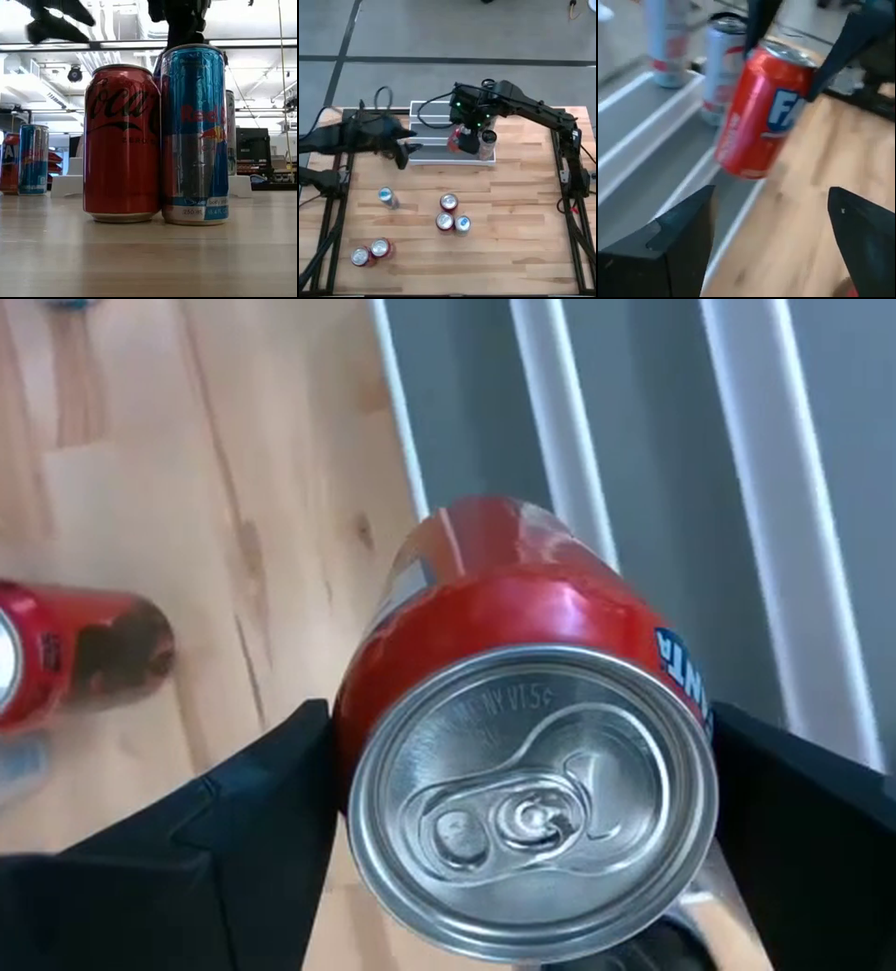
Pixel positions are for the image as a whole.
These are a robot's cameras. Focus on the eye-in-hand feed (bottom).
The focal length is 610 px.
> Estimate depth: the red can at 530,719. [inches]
About 3.4 in.
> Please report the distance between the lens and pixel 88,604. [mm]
Close to 285 mm.
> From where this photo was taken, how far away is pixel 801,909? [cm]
Close to 7.5 cm.
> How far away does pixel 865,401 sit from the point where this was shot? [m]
Looks like 0.240 m.
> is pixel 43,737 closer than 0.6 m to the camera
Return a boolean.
True
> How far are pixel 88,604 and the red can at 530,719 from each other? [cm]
Approximately 26.6 cm.
